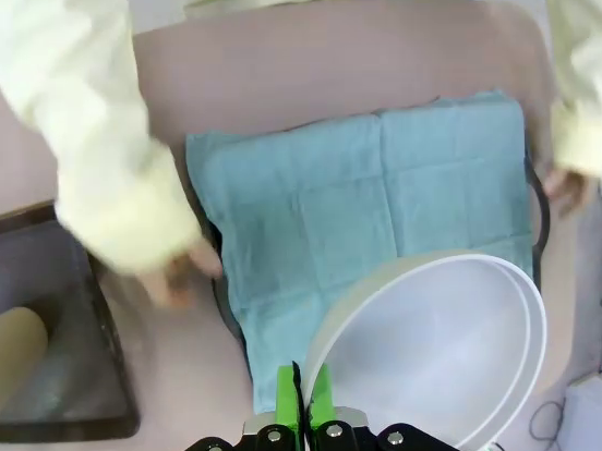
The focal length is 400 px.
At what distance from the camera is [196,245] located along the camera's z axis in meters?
0.334

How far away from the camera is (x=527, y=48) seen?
0.454m

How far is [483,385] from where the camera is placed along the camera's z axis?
0.163 metres

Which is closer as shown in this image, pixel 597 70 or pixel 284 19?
pixel 597 70

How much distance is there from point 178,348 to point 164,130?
241mm

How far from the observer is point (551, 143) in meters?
0.474

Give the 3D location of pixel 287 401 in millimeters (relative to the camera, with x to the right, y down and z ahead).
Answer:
(-4, 56, 117)

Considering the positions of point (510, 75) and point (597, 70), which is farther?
point (510, 75)

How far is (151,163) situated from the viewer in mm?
283

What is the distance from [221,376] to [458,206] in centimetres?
34.3

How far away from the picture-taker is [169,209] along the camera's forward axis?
296mm

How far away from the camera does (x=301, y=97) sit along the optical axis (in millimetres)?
411

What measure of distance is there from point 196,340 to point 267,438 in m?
0.350

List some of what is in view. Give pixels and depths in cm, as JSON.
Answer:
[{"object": "bowl", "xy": [434, 348], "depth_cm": 16.7}]

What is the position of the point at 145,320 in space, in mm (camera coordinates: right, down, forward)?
(-174, 105, 410)

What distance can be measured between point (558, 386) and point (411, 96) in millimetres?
1995

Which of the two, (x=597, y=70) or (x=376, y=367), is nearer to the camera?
(x=376, y=367)

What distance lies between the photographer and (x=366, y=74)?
42.1 cm
